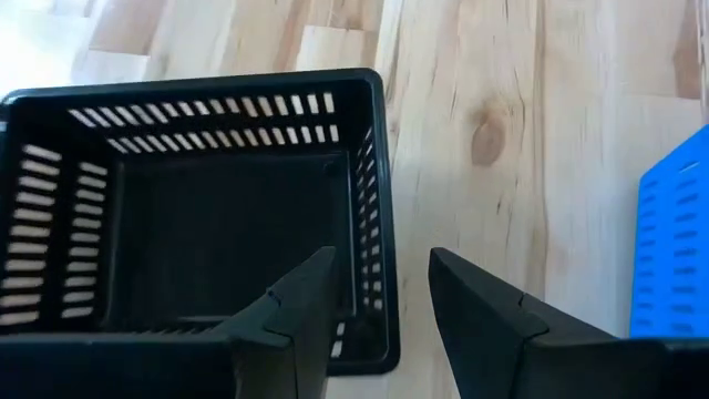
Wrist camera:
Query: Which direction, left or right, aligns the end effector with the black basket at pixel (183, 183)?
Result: Going by the photo, left.
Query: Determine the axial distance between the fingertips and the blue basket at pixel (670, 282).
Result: 26 mm forward.
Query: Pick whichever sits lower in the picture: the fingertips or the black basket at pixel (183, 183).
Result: The fingertips are lower in the picture.
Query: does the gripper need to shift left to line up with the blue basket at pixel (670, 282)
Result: No
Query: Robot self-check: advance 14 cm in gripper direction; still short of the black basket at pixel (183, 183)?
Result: No
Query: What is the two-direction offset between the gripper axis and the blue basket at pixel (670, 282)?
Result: Move the gripper 115 mm right and 23 mm down.
